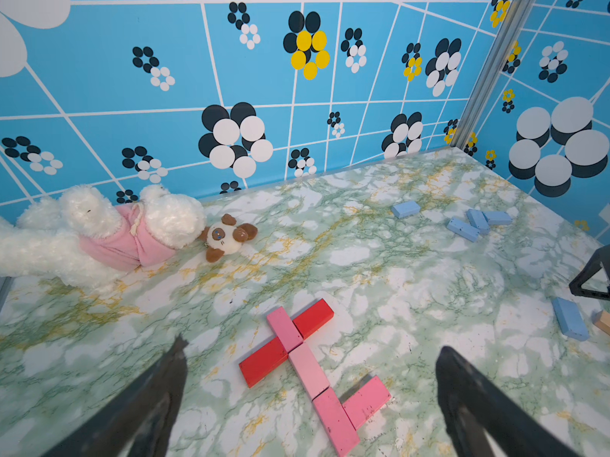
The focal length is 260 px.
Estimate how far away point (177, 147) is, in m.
0.533
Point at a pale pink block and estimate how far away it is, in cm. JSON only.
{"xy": [372, 395], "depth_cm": 33.3}
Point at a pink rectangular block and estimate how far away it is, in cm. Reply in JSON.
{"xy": [313, 378], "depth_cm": 34.6}
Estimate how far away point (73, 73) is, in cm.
39.5
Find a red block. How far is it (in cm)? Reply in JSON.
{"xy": [318, 313], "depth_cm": 40.6}
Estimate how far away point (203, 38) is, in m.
0.440
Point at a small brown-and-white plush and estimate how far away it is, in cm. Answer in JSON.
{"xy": [224, 237], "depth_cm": 47.6}
